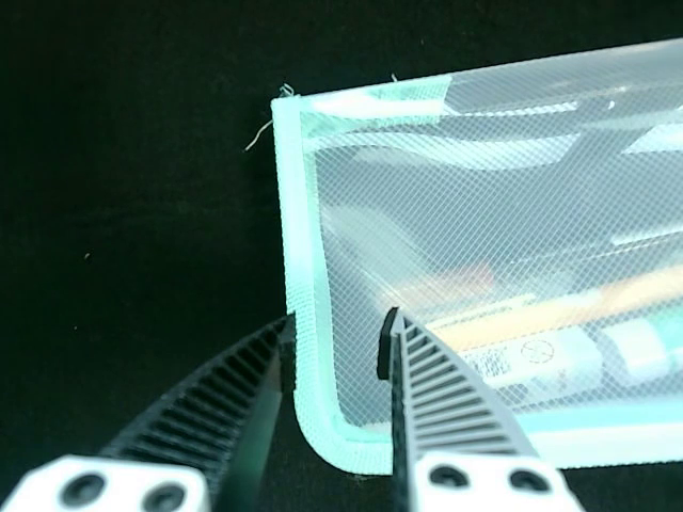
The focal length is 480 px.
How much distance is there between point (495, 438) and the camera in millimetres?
85

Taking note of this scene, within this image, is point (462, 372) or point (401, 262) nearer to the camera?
point (462, 372)

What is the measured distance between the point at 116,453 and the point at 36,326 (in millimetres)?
121

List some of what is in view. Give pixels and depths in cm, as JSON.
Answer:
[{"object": "pouch", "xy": [480, 213], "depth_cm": 15.9}, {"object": "stationery", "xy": [598, 320], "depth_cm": 15.5}]

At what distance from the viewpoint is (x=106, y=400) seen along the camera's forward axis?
175mm

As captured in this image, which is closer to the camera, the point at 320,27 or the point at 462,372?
the point at 462,372

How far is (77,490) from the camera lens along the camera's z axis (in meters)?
0.072

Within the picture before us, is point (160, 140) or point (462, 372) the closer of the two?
point (462, 372)

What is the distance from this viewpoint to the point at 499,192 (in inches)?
6.26

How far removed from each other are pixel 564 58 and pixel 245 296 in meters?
0.136

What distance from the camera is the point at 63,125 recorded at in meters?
0.178

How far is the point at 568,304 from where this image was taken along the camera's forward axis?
15.6 cm

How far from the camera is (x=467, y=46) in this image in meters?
0.167

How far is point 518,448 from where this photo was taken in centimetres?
8.2

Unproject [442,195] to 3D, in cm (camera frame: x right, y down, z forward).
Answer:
(3.7, -1.8, 16.0)

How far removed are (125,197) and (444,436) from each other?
140 millimetres

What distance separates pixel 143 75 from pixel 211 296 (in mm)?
84

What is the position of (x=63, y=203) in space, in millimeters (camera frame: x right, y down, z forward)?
(-98, -17, 178)
